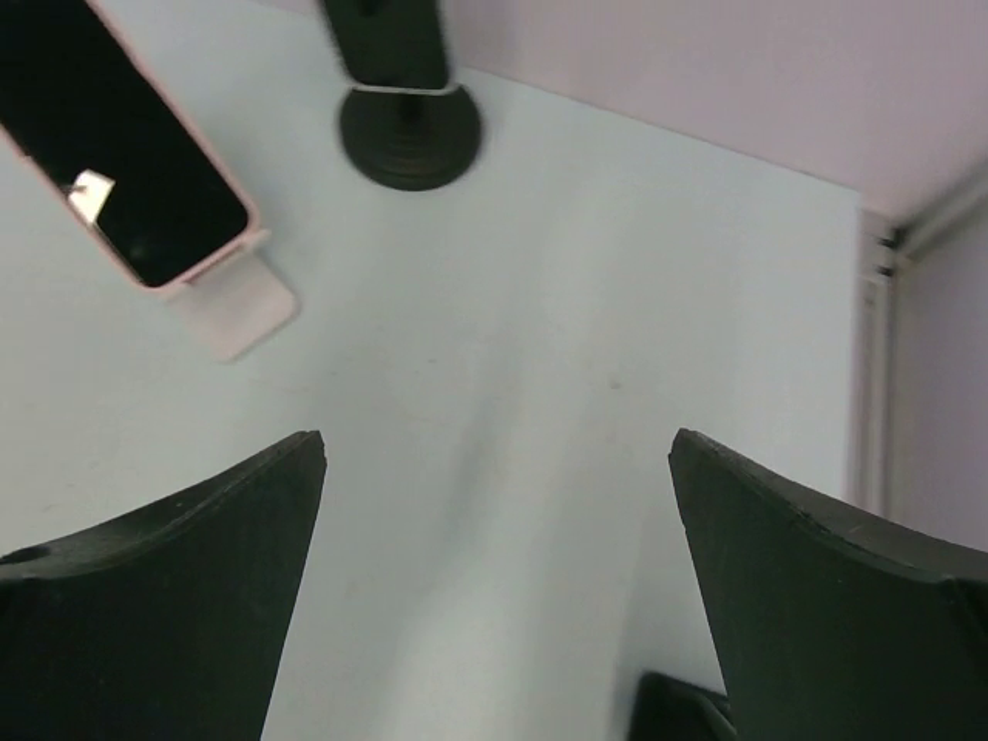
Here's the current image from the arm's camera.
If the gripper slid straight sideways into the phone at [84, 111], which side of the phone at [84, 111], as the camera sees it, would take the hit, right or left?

right

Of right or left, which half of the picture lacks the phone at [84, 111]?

right

